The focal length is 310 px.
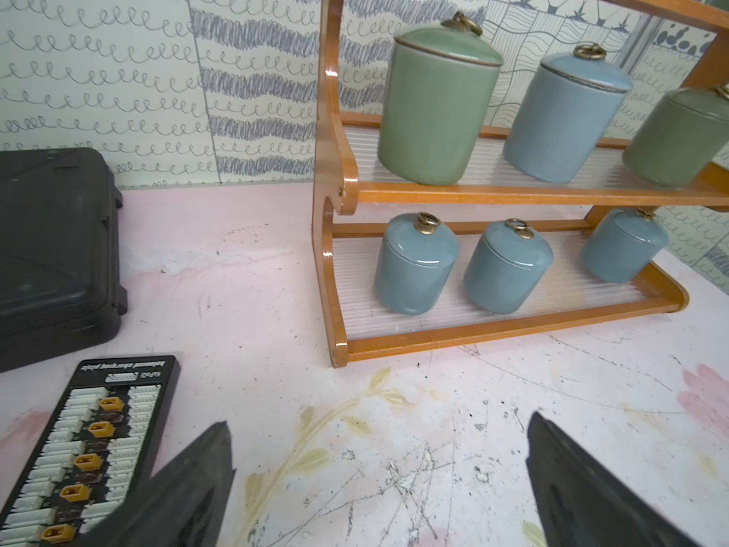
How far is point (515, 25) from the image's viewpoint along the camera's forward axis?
19.17 inches

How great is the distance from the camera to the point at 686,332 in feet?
1.32

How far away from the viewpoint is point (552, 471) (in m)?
0.08

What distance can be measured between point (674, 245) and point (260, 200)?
806 mm

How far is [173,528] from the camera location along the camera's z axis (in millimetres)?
74

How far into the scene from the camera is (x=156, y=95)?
1.303 ft

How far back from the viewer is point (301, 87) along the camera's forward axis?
1.454 ft

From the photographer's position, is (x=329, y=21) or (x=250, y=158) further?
(x=250, y=158)

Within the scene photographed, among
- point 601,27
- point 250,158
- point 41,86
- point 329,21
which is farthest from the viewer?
point 601,27

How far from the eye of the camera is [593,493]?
6.6cm

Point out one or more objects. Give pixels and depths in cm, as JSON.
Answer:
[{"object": "connector board", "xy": [79, 450], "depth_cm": 21.7}]

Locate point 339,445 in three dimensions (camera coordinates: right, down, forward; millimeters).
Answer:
(-19, 131, 255)

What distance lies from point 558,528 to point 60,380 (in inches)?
13.47

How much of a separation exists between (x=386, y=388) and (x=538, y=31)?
61.0cm

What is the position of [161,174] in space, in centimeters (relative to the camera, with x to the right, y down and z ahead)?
(-29.4, -13.5, 46.2)

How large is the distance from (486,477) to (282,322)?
0.23 meters

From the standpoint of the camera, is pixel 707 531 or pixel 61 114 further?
pixel 61 114

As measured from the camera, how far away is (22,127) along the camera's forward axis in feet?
1.24
